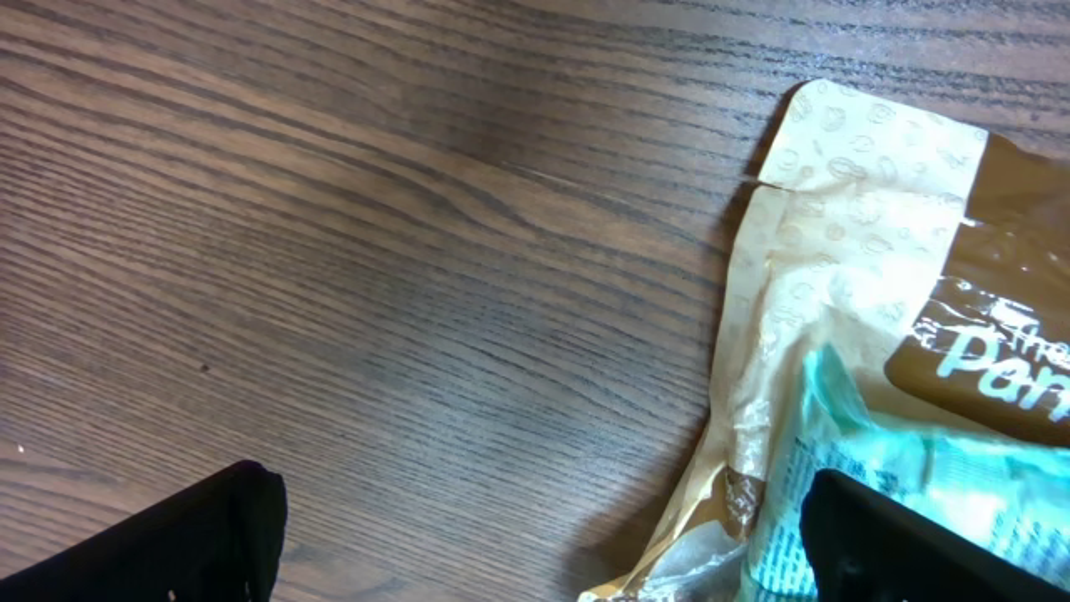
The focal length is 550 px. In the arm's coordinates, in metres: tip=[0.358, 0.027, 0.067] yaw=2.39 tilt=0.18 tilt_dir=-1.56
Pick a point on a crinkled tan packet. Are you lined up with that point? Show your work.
Crinkled tan packet: pixel (856, 209)
Going straight down, the gripper lands at: (565, 336)
Error right in the image ≈ 0.074 m
Error up in the image ≈ 0.042 m
Image right, in the arm's axes = (cos(yaw), sin(yaw)) = (cos(2.39), sin(2.39)) = (-0.731, 0.683)
Image up, in the arm's axes = (-sin(yaw), cos(yaw)) = (-0.683, -0.731)
Move = error right * image right + error up * image up = 0.074 * (-0.731, 0.683) + 0.042 * (-0.683, -0.731) = (-0.083, 0.020) m
Target = tip + move = (0.358, 0.027) + (-0.083, 0.020) = (0.275, 0.047) m
Distance to move = sqrt((-0.083)^2 + 0.020^2) = 0.085 m
Lined up (within 0.02 m)? 0.085 >= 0.02, so no
